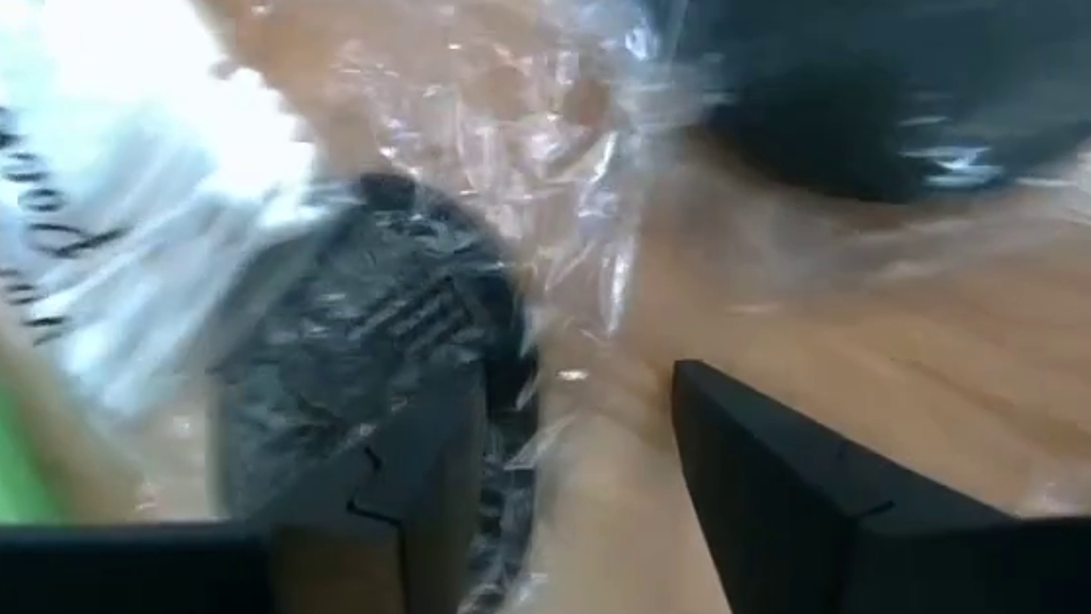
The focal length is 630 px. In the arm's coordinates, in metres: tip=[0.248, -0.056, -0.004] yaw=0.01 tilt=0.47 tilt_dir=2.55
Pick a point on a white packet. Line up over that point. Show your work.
White packet: pixel (78, 238)
Spot straight below the gripper: (590, 383)
Error right in the picture ≈ -0.104 m
Error up in the picture ≈ 0.023 m
Picture right, in the arm's axes = (cos(yaw), sin(yaw)) = (cos(0.01), sin(0.01)) = (1.000, 0.010)
Picture up, in the arm's axes = (-sin(yaw), cos(yaw)) = (-0.010, 1.000)
Move = error right × picture right + error up × picture up = -0.104 × (1.000, 0.010) + 0.023 × (-0.010, 1.000) = (-0.104, 0.022) m
Goal = tip + move = (0.248, -0.056) + (-0.104, 0.022) = (0.144, -0.034) m
Length of the move = √((-0.104)² + 0.022²) = 0.106 m
Lined up before the move (within 0.02 m)? 0.106 ≥ 0.02, so no
